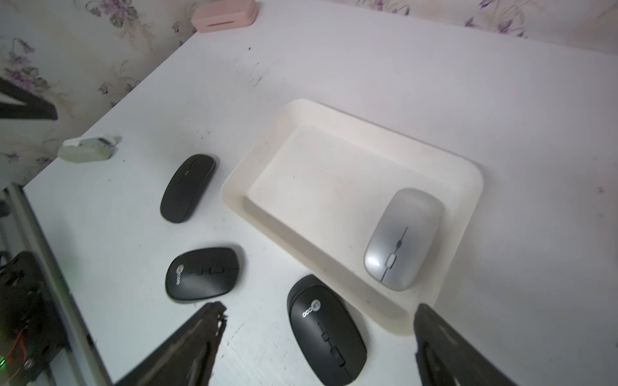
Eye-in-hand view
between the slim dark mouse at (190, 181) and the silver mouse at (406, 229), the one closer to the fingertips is the silver mouse.
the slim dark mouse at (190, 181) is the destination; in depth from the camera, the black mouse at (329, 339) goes farther
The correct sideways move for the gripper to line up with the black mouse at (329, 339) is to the right.
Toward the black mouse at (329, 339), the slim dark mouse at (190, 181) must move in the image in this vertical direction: down.
